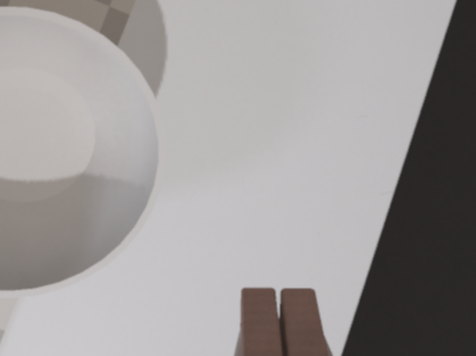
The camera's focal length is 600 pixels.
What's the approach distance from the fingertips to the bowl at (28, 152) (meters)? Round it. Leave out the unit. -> 0.13
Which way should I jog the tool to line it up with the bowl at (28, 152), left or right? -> left
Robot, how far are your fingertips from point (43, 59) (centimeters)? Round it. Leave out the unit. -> 17
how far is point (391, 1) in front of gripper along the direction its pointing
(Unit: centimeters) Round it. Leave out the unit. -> 20
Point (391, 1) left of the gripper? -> no
